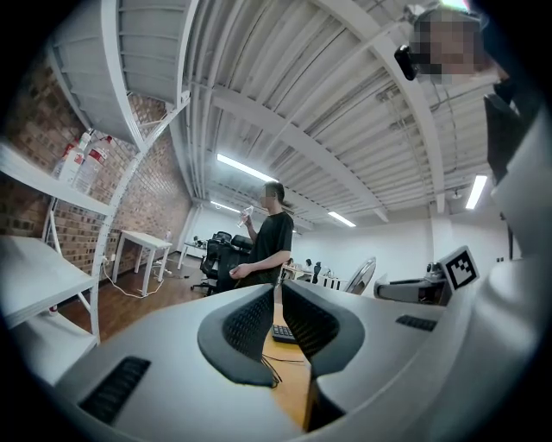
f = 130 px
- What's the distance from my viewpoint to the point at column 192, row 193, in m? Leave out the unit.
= 4.180
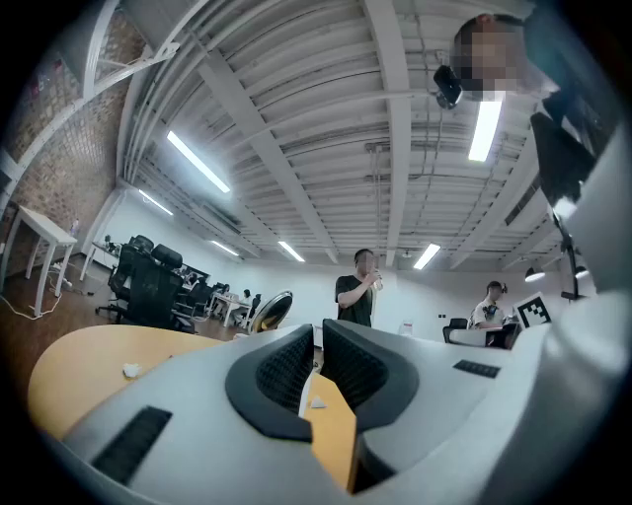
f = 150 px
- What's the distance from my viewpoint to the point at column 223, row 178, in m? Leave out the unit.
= 2.402
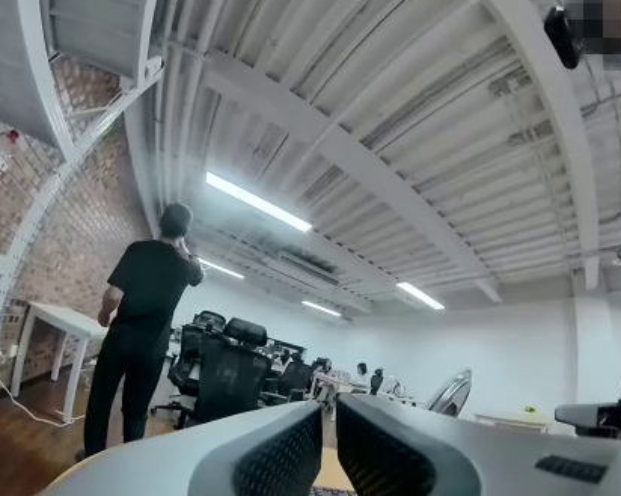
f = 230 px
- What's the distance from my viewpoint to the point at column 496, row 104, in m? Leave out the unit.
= 1.281
